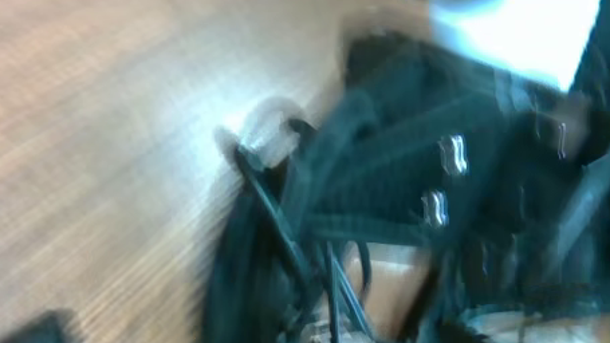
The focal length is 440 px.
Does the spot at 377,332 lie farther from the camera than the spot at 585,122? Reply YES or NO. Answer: YES
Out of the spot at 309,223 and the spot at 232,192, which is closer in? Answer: The spot at 309,223
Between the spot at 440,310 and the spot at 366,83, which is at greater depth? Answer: The spot at 440,310
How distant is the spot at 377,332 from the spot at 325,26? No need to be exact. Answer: Around 32 cm
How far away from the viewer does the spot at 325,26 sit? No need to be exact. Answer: Around 49 cm
